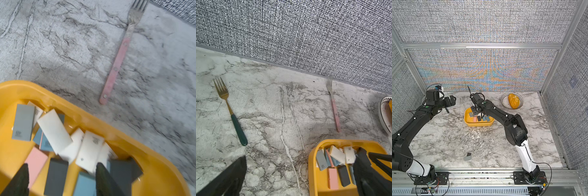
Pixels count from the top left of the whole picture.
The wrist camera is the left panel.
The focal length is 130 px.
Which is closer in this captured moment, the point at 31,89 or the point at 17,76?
the point at 31,89

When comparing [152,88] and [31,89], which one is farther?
[152,88]

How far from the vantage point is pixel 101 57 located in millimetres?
240

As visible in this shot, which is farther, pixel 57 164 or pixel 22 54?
pixel 22 54

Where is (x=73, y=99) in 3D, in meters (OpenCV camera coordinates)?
(-0.041, 0.003, 0.210)

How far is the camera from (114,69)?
23.0 centimetres

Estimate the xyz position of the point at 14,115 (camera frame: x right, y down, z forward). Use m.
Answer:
(-0.121, 0.024, 0.170)

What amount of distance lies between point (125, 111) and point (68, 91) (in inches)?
3.81

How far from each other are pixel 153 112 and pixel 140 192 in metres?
0.112

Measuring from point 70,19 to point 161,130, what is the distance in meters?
0.233

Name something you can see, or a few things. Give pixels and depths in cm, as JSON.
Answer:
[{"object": "dark grey eraser", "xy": [56, 179], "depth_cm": 16.4}]

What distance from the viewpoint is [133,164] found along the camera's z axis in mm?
199

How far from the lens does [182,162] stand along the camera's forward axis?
0.801 ft

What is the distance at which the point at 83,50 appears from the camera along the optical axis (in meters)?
0.232

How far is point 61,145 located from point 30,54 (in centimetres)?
14.7

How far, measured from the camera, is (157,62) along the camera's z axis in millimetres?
269

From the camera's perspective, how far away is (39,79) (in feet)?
0.652

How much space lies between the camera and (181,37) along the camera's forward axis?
29.6 centimetres
